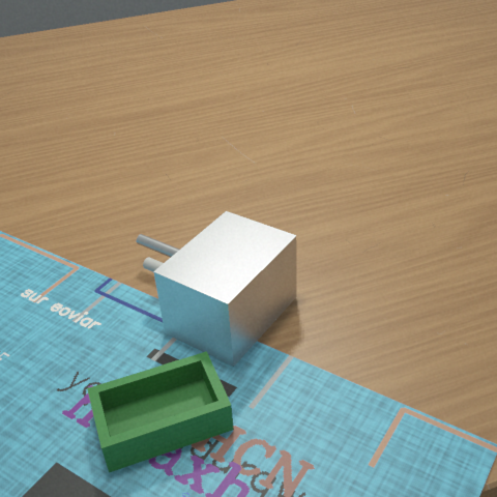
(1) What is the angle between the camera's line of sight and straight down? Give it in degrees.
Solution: Roughly 53°
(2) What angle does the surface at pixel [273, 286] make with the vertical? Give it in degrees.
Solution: Roughly 0°
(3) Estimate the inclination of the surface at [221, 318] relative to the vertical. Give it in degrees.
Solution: Roughly 0°
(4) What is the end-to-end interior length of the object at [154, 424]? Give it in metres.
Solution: Roughly 0.06 m
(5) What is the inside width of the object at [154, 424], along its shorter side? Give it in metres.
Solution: Roughly 0.03 m
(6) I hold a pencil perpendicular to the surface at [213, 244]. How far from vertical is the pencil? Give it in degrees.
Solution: Roughly 0°
